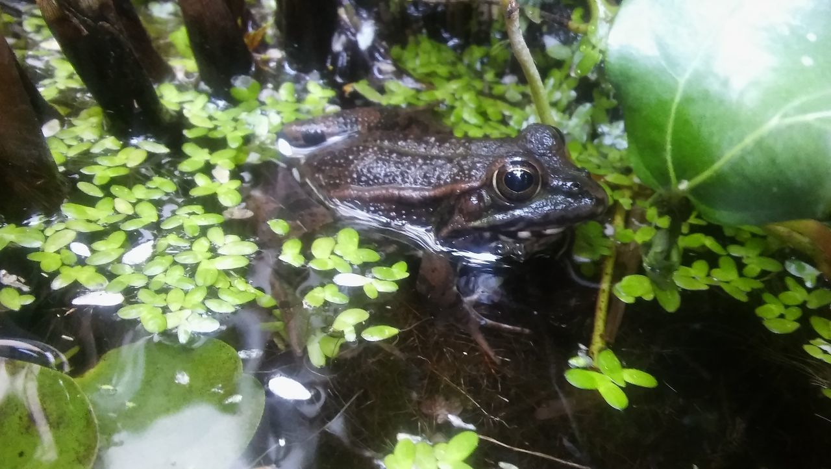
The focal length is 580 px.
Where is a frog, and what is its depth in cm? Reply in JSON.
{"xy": [446, 195], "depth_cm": 11.4}
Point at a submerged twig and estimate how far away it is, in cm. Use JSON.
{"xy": [605, 290], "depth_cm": 10.2}
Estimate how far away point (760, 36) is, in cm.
8.4
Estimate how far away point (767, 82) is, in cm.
8.2
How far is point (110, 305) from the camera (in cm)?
9.2
